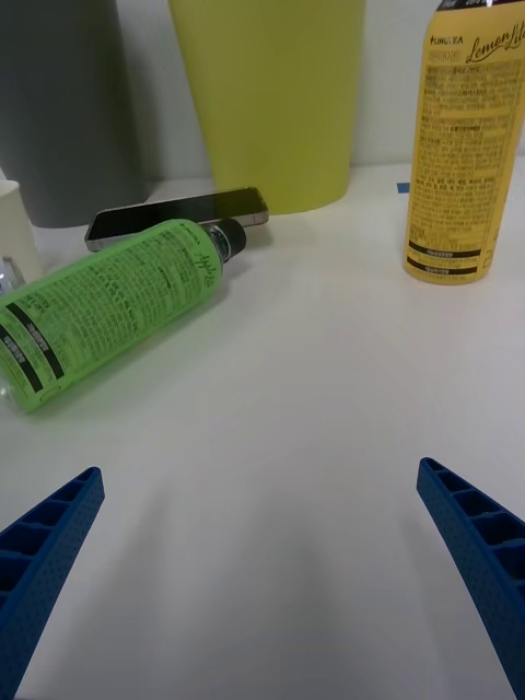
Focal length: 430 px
In camera coordinates, the surface at (318,109) has a depth of 412 mm.
Of the pair the surface at (77,671) and the surface at (188,249), the one farther out is the surface at (188,249).
Of the surface at (106,341) and the surface at (384,220), the one with the larger depth is the surface at (384,220).
